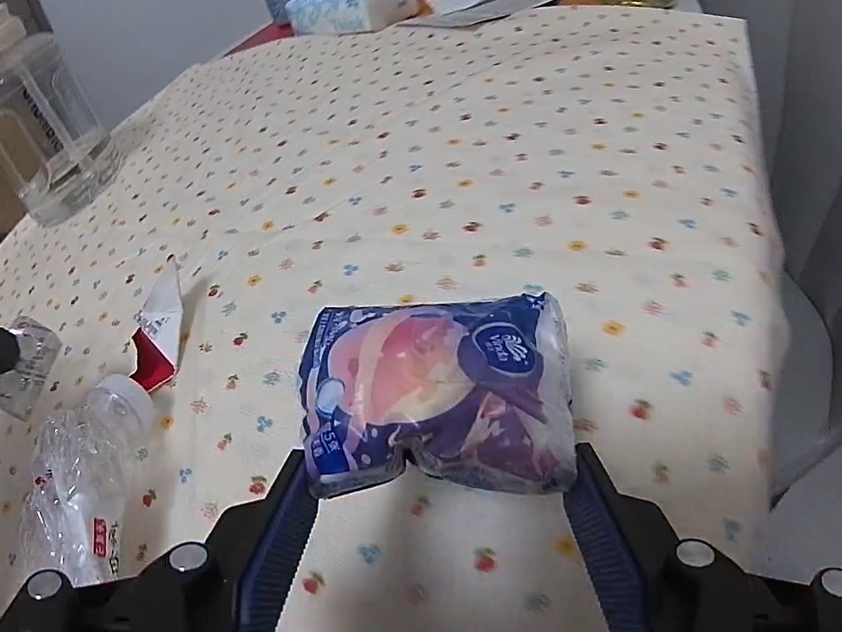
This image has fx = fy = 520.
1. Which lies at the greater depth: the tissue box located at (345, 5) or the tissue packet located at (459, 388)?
the tissue box
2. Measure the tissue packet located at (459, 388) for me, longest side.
approx. 0.062 metres
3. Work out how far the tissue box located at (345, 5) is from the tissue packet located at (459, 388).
approx. 0.532 metres
